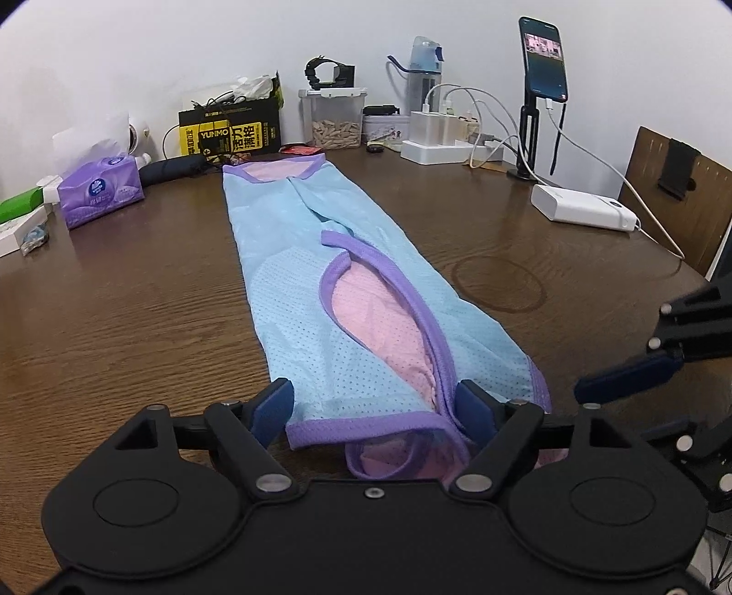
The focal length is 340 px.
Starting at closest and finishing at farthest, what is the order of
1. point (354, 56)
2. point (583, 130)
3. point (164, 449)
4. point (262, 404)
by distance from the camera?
point (164, 449) < point (262, 404) < point (354, 56) < point (583, 130)

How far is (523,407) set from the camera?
0.10m

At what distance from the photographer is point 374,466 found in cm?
13.4

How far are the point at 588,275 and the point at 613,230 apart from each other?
6.80 inches

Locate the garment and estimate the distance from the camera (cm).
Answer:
(320, 284), 22.7 cm

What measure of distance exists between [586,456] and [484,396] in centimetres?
5.8

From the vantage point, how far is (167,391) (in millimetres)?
161

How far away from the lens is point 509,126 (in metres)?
0.78

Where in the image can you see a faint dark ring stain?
[499,284]

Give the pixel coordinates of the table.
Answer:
[115, 321]

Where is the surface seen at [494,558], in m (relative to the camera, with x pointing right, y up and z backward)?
(0.018, -0.039, -0.039)

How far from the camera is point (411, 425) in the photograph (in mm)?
128

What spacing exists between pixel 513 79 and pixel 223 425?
0.98m

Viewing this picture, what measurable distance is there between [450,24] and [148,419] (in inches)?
35.01

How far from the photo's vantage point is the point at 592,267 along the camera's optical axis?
0.944 feet

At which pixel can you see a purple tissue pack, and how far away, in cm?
(103,190), 35.7 cm

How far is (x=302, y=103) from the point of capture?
0.62 metres

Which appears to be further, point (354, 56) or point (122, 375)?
point (354, 56)

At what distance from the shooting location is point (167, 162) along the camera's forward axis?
1.595 ft

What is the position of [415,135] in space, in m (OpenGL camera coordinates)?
(0.071, 0.290, -0.547)

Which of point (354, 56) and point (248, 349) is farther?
point (354, 56)
